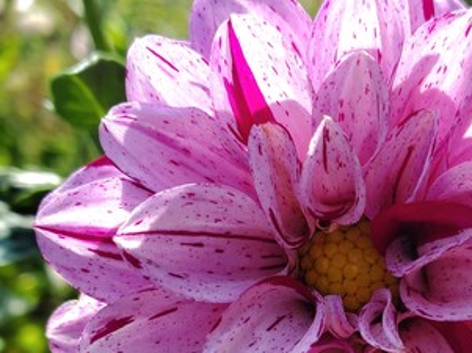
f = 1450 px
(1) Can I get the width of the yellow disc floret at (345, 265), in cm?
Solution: 1.8
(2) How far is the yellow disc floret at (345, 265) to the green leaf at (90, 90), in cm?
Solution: 6.6
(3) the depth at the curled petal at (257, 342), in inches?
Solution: 9.4
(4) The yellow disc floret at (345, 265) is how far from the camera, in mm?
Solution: 256
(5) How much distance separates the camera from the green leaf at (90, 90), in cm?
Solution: 28.3
